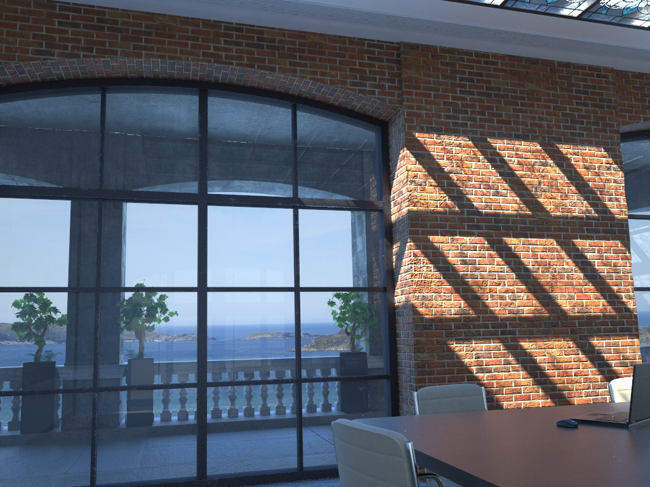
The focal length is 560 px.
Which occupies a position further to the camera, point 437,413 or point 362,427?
point 437,413

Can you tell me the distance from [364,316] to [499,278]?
1.31m

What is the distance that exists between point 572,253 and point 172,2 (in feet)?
14.1

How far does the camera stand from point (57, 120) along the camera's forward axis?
4868mm

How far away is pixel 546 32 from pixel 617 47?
2.85 ft

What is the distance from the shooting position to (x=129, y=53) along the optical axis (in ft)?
15.3

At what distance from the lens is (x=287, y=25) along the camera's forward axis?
500 cm

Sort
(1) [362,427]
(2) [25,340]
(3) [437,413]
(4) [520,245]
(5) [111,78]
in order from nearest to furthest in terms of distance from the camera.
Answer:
(1) [362,427] → (3) [437,413] → (2) [25,340] → (5) [111,78] → (4) [520,245]

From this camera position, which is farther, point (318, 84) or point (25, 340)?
point (318, 84)

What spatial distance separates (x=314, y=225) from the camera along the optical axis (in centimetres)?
536

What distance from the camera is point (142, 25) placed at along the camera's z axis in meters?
4.71

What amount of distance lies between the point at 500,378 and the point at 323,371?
1.62 meters

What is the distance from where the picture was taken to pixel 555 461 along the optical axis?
189cm

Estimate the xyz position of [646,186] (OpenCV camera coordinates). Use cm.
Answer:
(369, -92, 646)

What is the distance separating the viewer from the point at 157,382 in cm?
481

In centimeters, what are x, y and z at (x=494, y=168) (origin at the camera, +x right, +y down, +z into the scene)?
(162, -94, 540)

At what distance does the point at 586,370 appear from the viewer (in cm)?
538

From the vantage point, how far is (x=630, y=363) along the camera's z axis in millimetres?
5521

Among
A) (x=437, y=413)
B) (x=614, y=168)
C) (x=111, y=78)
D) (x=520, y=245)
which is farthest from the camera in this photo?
(x=614, y=168)

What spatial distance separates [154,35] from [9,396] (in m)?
3.19

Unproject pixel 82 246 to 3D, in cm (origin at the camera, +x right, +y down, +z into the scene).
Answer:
(-207, -17, 479)

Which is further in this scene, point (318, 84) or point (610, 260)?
point (610, 260)

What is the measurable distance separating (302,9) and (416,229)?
212 cm
